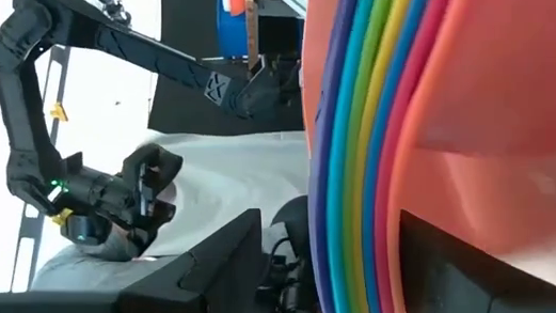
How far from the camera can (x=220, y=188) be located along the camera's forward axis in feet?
8.356

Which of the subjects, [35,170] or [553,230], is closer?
[553,230]

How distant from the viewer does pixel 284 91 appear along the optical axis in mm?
499

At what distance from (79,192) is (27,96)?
17.8 centimetres

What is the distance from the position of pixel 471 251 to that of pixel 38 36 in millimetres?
592

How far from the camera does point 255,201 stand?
2.492 metres

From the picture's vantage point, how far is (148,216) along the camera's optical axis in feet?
2.036

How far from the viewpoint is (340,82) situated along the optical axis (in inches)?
3.01

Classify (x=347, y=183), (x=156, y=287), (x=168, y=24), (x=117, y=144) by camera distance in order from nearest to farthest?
(x=156, y=287) < (x=347, y=183) < (x=168, y=24) < (x=117, y=144)

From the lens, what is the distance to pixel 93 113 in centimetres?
321.1

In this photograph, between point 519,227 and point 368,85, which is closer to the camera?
point 368,85

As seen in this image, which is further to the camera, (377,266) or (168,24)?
(168,24)

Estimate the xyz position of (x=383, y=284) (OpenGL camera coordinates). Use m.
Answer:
(0.027, -0.033, -0.087)

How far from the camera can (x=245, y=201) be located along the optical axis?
2.489 meters

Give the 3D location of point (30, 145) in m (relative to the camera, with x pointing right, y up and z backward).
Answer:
(-0.408, 0.017, -0.585)

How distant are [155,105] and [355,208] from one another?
305.8cm

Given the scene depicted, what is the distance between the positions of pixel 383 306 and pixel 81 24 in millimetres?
538

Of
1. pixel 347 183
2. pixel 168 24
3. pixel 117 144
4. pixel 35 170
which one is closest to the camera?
pixel 347 183

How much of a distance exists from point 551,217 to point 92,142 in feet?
11.556

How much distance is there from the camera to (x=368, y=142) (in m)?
0.078

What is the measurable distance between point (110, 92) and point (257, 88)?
3170 mm

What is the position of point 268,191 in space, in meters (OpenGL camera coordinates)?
(-0.067, -0.260, -2.542)

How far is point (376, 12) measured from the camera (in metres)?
0.071
